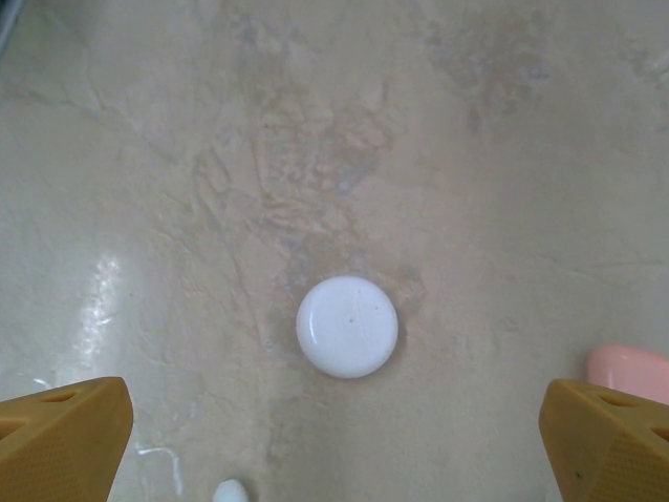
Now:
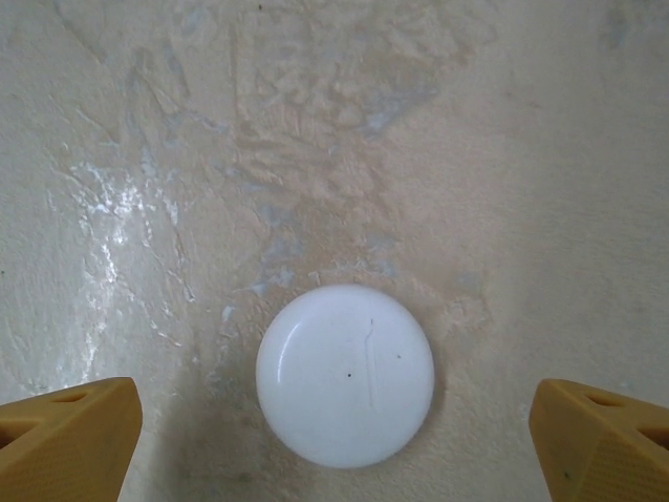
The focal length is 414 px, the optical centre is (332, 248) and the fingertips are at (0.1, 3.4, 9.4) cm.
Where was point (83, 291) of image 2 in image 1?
[182, 301]
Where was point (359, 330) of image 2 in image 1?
[352, 296]
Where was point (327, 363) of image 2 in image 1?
[337, 316]
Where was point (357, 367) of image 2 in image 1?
[354, 316]
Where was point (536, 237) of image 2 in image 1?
[446, 243]
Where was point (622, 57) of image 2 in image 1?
[480, 136]
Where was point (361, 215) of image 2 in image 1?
[343, 240]
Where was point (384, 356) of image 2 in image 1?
[368, 309]
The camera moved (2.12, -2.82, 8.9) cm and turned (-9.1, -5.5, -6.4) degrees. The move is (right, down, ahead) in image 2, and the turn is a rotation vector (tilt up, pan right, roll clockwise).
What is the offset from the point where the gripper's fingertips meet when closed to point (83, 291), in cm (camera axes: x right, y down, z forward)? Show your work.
Match in image 1: (182, 301)
Lens distortion: small
Without the rotation = (182, 301) rotated by (9.1, 5.5, 6.4) degrees = (225, 220)
Shift in x = 225 − 83 = 142 px
Pixels from centre = 225 − 332 = -107 px
Depth = (focal length × move right − pixels from centre × move ahead) ÷ shift = (414 × 2.12 − (-107) × 8.9) ÷ 142 = (877.68 − (-952.3)) ÷ 142 = 1829.98 ÷ 142 = 12.9 cm
Right of the camera = (x − centre x) × depth ÷ focal length = (83 − 332) × 12.9 ÷ 414 = -7.8 cm
Down from the camera = (y − centre y) × depth ÷ focal length = (291 − 248) × 12.9 ÷ 414 = 1.3 cm
Offset = (right, down, depth) − fingertips = (-7.8, 1.3, 12.9) − (0.1, 3.4, 9.4) = (-7.9, -2.1, 3.5) cm
Between the fingers? no
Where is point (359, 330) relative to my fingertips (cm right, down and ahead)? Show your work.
Match in image 1: (352, 296)
Lens distortion: small
Without the rotation = (352, 296) rotated by (9.1, 5.5, 6.4) degrees = (390, 234)
Shift in y = 234 − 330 = -96 px
Pixels from centre = 234 − 248 = -14 px
Depth = (focal length × move down − pixels from centre × move ahead) ÷ shift = (414 × (-2.82) − (-14) × 8.9) ÷ (-96) = (-1167.48 − (-124.6)) ÷ (-96) = -1042.88 ÷ (-96) = 10.9 cm
Right of the camera = (x − centre x) × depth ÷ focal length = (359 − 332) × 10.9 ÷ 414 = 0.7 cm
Down from the camera = (y − centre y) × depth ÷ focal length = (330 − 248) × 10.9 ÷ 414 = 2.2 cm
Offset = (right, down, depth) − fingertips = (0.7, 2.2, 10.9) − (0.1, 3.4, 9.4) = (0.6, -1.2, 1.5) cm
Between the fingers? no
